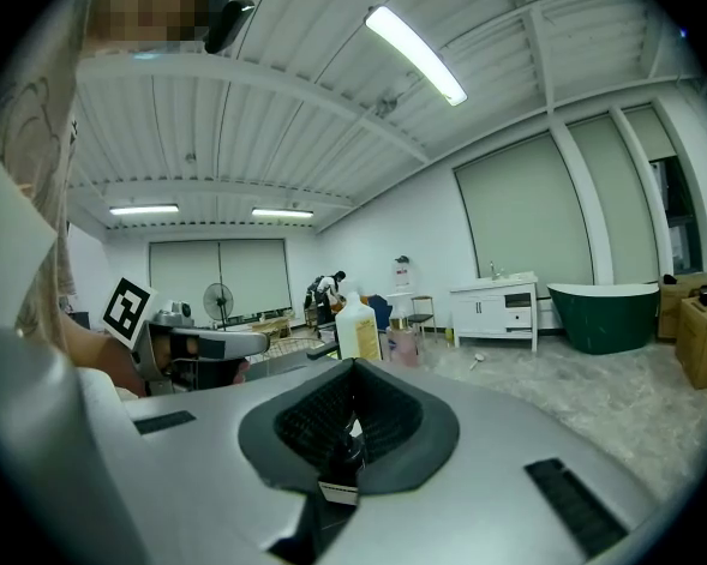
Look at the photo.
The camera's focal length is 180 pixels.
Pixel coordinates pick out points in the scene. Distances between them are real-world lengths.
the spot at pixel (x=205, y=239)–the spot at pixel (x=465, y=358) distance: 558 centimeters
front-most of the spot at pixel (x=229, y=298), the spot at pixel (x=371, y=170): The spot at pixel (x=371, y=170)
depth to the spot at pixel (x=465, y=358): 179 centimeters
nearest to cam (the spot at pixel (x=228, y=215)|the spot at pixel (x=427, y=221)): The spot at pixel (x=427, y=221)
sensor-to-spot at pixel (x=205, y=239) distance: 366 centimeters
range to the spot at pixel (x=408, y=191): 302 centimeters
